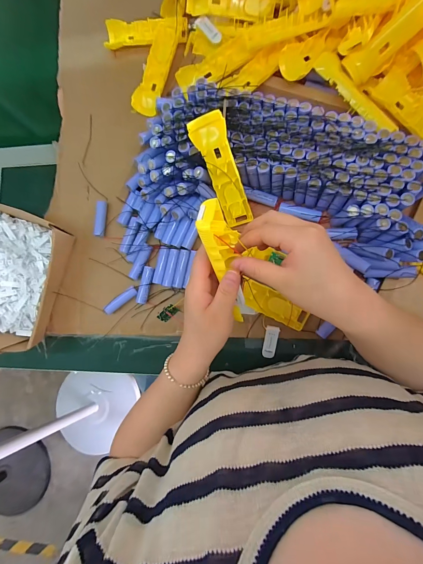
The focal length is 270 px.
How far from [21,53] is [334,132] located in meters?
1.241

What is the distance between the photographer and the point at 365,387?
26.3cm

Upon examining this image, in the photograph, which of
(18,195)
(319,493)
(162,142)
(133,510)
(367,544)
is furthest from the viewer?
(18,195)

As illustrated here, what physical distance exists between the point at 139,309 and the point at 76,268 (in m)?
0.147

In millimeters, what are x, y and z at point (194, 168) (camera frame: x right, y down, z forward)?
(-26, -176, 424)

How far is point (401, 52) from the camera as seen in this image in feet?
1.367

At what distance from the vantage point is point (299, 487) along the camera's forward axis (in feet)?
0.637

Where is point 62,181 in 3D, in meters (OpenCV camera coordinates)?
(-0.288, -0.193, 0.528)

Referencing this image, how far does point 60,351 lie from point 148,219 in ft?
0.992

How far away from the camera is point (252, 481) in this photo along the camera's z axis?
211 millimetres

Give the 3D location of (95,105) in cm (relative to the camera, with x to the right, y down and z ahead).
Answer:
(-22.9, -34.8, 54.1)

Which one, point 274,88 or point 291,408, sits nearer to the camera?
point 291,408

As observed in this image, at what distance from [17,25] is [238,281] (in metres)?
1.334

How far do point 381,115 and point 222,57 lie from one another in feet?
0.908

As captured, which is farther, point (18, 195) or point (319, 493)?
point (18, 195)

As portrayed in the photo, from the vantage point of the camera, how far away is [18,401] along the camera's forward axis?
1.305 metres

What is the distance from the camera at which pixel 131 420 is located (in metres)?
0.363

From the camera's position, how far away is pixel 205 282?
0.985ft

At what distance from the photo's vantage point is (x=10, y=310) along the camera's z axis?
486mm

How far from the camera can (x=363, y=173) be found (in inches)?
14.89

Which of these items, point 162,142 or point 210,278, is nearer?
point 210,278

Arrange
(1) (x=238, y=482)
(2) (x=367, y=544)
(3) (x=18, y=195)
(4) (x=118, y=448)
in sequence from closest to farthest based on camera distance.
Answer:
1. (2) (x=367, y=544)
2. (1) (x=238, y=482)
3. (4) (x=118, y=448)
4. (3) (x=18, y=195)

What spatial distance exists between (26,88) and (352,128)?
50.31 inches
